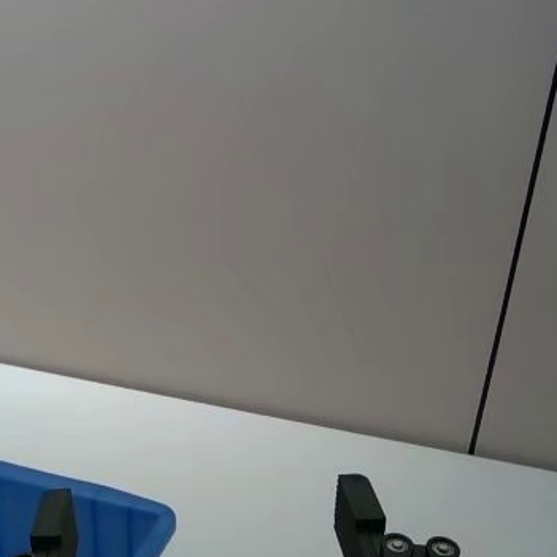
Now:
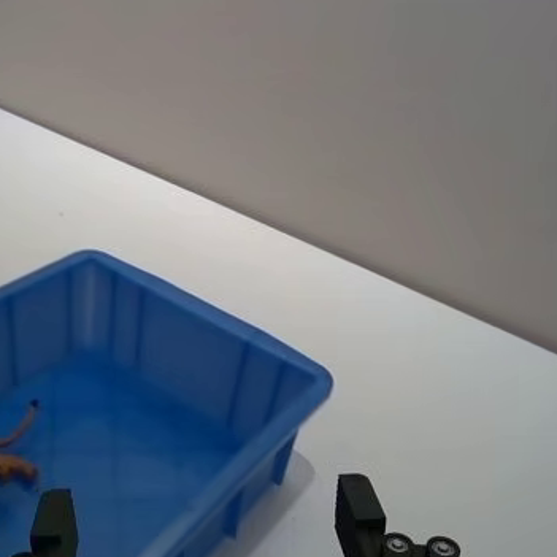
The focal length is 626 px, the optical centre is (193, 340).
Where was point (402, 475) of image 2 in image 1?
out of view
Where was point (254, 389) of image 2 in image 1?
[110, 541]
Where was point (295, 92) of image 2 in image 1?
[96, 266]
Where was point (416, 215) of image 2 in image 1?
[224, 346]
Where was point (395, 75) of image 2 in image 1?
[174, 239]
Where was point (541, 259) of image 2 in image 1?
[331, 360]
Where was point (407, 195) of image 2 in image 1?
[211, 332]
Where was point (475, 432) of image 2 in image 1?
[316, 523]
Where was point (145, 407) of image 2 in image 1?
out of view
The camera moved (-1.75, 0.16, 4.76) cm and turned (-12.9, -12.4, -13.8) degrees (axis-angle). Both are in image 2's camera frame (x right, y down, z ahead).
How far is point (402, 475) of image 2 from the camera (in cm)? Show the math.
In image 1: out of view, so can't triangulate
Depth by eye ≈ 36.9 cm
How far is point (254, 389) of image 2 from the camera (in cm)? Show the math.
In image 1: (110, 541)
Lens distortion: small
Without the rotation = (110, 541) rotated by (12.9, 12.4, 13.8) degrees = (219, 385)
Shift in x = 219 - 254 = -35 px
Pixels from centre = 219 - 193 = 26 px
Depth = (focal length · move right - pixels from centre · move ahead) / shift = (626 · (-1.75) - 26 · 4.76) / (-35) = (-1095.5 - 123.76) / (-35) = -1219.26 / (-35) = 34.8 cm
